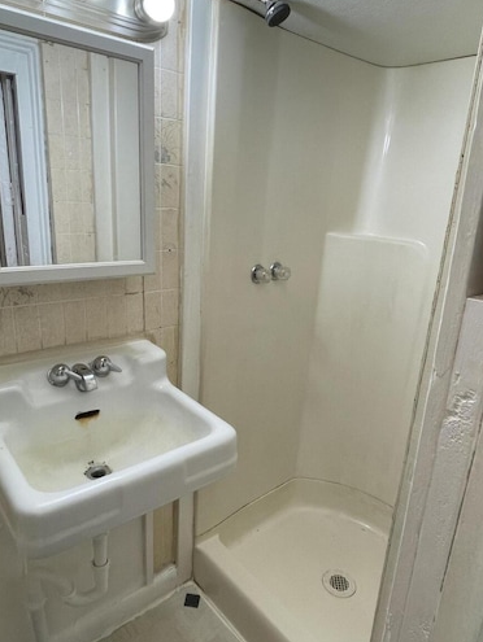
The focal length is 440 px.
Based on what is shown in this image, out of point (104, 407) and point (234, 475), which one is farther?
point (234, 475)

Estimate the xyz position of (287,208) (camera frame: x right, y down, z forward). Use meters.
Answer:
(0.16, -0.40, 1.57)

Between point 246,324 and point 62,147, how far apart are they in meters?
0.80

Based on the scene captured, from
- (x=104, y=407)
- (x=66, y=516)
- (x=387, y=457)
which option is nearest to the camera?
(x=66, y=516)

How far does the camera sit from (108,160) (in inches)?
43.8

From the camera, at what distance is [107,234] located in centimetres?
113

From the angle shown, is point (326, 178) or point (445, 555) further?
point (326, 178)

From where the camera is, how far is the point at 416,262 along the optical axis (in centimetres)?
169

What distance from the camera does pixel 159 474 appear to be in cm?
90

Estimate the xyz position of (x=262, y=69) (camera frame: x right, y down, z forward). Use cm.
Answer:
(6, -75, 133)

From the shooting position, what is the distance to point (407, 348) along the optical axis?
1.74m

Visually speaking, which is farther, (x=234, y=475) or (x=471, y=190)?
(x=234, y=475)

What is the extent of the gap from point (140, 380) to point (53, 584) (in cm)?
63

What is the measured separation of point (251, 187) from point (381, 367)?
0.92 meters

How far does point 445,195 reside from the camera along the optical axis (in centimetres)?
164

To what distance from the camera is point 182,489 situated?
3.16 ft

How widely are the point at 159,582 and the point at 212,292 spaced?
1.07m

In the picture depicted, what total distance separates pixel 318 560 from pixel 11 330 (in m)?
1.45

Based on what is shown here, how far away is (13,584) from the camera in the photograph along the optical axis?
120cm

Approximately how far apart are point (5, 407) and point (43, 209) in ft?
1.58

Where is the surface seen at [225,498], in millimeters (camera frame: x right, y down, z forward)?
(-67, 706, 1705)

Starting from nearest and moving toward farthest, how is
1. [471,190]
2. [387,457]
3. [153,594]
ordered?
1. [471,190]
2. [153,594]
3. [387,457]

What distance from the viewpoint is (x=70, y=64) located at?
101 centimetres
